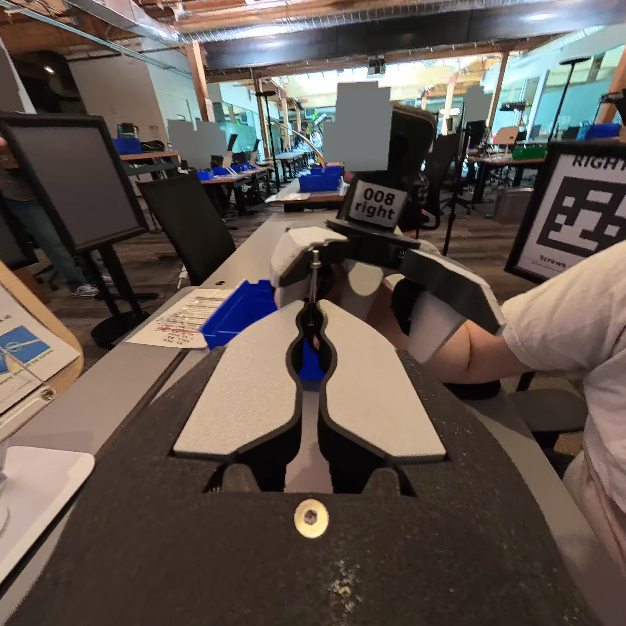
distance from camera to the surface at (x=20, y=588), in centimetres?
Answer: About 26.7 cm.
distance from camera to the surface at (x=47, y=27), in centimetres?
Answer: About 475.8 cm.
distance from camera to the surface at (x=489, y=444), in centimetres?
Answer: About 6.6 cm.
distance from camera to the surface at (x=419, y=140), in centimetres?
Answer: About 19.3 cm.
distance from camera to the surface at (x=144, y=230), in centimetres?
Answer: About 92.8 cm.
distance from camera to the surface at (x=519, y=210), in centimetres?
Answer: About 363.5 cm.
